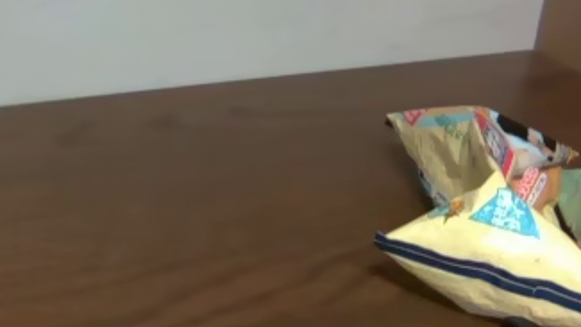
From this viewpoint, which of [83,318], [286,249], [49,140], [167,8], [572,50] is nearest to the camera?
[83,318]

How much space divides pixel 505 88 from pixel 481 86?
2.3 cm

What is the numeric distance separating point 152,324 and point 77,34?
1.079ft

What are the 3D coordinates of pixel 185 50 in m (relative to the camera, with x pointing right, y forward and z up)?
(-0.107, 0.576, 0.113)

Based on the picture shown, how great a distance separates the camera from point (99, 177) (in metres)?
0.440

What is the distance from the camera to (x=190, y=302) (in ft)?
1.094

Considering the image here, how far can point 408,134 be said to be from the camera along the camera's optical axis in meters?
0.441

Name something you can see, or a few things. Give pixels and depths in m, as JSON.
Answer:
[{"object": "yellow bag", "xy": [512, 252], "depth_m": 0.303}]

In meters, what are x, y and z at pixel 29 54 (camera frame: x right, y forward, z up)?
(-0.250, 0.524, 0.106)

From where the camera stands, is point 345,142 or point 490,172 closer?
point 490,172

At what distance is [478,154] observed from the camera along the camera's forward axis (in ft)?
1.228

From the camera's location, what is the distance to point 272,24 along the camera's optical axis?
59.5 cm

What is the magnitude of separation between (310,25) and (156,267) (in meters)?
0.341

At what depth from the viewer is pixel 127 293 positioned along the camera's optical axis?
0.334 meters

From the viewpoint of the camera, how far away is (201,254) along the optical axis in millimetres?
371

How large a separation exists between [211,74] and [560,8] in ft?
1.250

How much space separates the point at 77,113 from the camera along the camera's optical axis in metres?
0.533

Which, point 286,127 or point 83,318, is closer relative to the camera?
point 83,318
